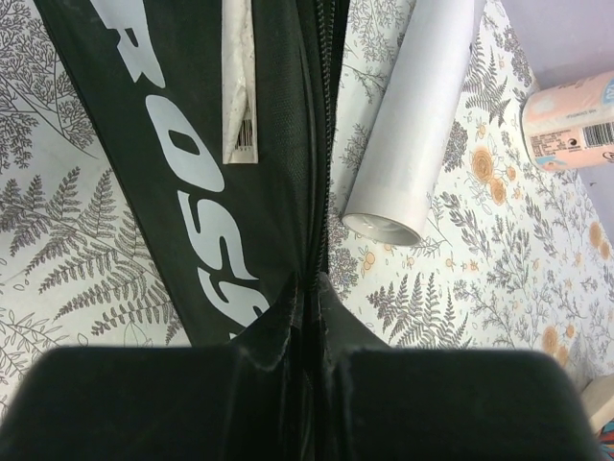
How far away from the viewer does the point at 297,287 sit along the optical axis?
125 millimetres

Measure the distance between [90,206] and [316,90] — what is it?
0.189m

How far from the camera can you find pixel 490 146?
0.447m

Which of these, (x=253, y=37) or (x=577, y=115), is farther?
(x=577, y=115)

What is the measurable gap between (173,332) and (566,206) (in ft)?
1.812

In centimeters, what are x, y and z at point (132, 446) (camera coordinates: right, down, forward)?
(-1.4, 1.7, 2.9)

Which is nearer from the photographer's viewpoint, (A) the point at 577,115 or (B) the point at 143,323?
(B) the point at 143,323

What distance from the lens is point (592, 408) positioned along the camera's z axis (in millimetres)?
468

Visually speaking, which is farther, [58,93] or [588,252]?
[588,252]

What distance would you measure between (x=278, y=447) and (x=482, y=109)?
0.468 m

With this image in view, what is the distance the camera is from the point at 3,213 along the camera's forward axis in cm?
21.0

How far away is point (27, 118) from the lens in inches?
8.53

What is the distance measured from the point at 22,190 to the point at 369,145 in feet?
0.785

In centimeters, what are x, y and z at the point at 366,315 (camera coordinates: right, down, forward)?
(5.0, 7.3, 34.1)

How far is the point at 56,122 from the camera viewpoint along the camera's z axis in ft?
0.735

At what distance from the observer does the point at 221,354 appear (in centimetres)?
3.4

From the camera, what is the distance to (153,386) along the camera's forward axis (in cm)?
3.2
